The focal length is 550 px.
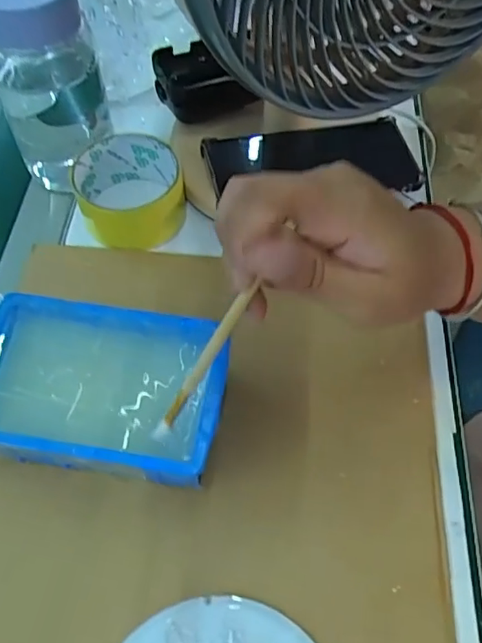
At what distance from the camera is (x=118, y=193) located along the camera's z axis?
1.592ft

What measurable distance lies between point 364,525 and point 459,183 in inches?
31.18

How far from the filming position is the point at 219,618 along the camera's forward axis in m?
0.287

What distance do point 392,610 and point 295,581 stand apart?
2.19 inches

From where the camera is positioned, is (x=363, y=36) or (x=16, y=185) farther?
(x=16, y=185)

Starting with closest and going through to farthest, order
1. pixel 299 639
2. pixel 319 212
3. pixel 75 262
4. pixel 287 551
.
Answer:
pixel 319 212 < pixel 299 639 < pixel 287 551 < pixel 75 262

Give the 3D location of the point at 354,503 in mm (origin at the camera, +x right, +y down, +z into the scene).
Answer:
(70, 112, 336)

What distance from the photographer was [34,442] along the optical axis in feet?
0.982

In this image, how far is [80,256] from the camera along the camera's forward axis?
0.436 m

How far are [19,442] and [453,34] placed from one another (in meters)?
0.335

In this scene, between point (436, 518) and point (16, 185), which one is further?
point (16, 185)

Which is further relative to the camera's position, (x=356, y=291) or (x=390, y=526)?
(x=390, y=526)

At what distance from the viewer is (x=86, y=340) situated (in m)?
0.342

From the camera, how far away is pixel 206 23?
0.263m

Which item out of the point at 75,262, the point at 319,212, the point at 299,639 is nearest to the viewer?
the point at 319,212

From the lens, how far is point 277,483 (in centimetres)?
34.3

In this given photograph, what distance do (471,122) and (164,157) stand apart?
0.621 metres

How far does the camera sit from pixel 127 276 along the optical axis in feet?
1.439

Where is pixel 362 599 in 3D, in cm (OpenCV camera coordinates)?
(6.8, 15.6, 30.3)

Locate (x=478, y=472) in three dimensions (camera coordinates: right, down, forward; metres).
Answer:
(0.194, 0.123, 0.442)

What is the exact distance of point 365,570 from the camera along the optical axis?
1.024 feet

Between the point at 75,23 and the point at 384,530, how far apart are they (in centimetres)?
38.3

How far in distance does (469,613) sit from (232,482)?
152 mm
